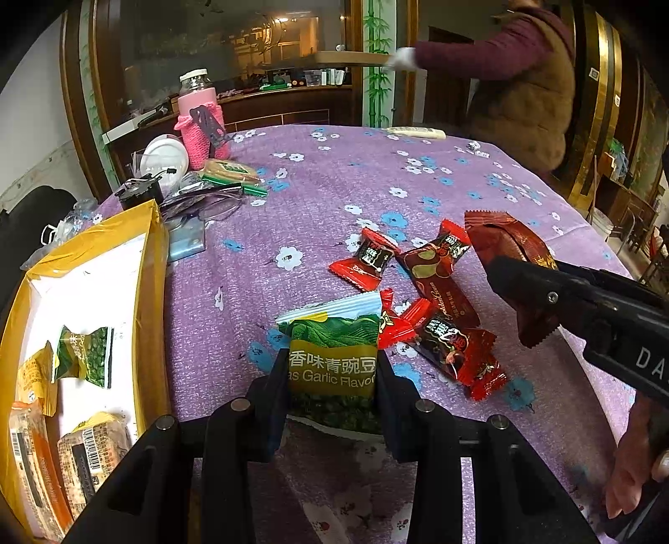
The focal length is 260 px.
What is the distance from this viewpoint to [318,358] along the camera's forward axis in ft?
0.348

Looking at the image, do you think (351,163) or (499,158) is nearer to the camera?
(351,163)

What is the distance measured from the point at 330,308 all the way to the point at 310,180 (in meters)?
0.238

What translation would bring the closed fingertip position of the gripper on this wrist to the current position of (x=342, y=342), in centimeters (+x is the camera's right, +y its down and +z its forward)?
(0.5, -1.1, -1.9)

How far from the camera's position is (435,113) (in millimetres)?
3399

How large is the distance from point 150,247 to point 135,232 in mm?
84

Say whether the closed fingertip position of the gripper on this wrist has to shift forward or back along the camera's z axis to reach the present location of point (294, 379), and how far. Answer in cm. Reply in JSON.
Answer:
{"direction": "back", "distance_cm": 2.8}

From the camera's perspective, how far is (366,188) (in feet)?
0.968

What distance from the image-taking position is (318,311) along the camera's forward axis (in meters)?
0.124

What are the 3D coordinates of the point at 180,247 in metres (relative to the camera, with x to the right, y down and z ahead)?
(-0.145, -0.039, 0.217)

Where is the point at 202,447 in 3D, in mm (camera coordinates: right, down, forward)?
(-40, 50, 62)

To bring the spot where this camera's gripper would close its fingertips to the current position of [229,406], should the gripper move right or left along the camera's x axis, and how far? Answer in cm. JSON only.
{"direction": "left", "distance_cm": 3.3}

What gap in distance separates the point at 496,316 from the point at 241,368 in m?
0.185

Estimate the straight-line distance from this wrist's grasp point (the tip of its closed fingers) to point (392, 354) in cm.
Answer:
4.4

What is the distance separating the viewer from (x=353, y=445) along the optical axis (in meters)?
0.111

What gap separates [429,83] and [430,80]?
4.5 centimetres

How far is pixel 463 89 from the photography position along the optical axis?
3.026 m

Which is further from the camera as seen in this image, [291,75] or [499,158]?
[291,75]

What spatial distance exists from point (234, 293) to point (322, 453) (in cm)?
12.7

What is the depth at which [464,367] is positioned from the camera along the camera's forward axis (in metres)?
0.129

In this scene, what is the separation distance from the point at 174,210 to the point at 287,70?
1122 mm

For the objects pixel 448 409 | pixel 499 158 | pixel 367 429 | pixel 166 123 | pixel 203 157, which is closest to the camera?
pixel 367 429

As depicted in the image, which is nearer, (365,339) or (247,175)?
(365,339)

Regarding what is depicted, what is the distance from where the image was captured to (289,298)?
7.07 inches

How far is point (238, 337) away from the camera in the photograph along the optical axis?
0.158 meters

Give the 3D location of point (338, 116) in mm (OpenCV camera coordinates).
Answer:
(32, -744, 928)

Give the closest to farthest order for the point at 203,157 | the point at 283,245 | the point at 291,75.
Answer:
1. the point at 283,245
2. the point at 203,157
3. the point at 291,75
